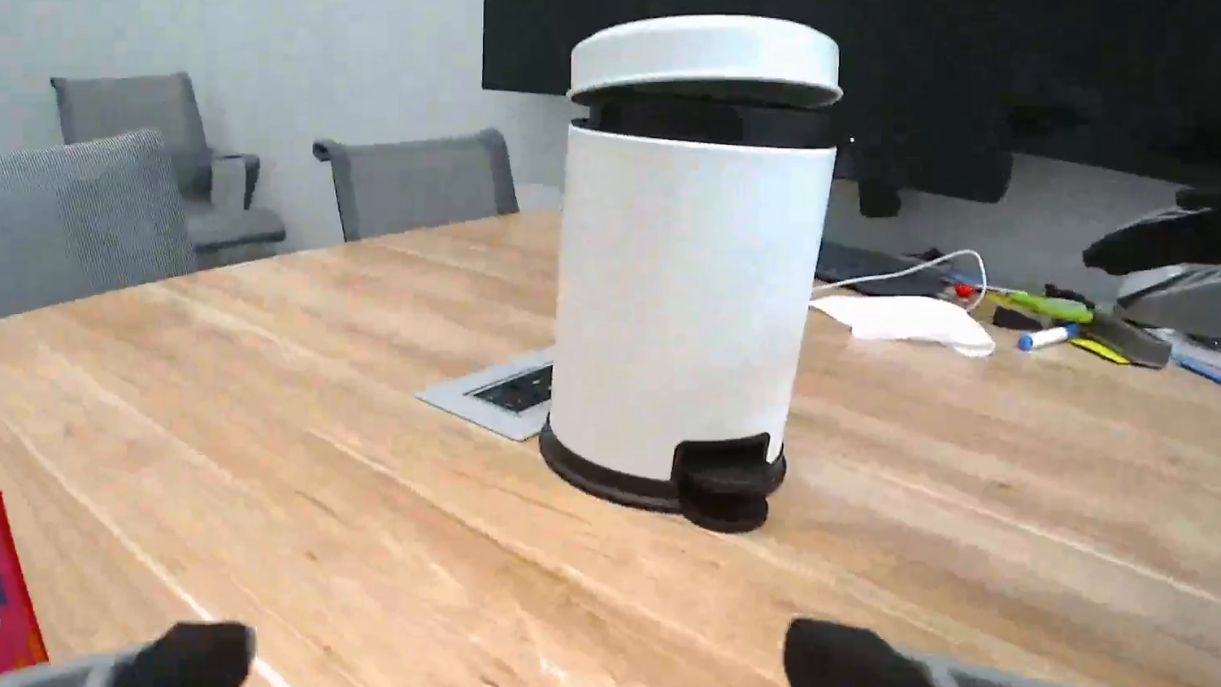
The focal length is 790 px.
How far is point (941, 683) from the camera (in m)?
0.082
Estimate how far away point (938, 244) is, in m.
1.254
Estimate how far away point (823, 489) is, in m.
0.555
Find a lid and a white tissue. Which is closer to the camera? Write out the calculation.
Lid: pixel (721, 58), depth ≈ 40.7 cm
White tissue: pixel (873, 315), depth ≈ 91.3 cm
Comparison: 40.7 < 91.3
Closer: lid
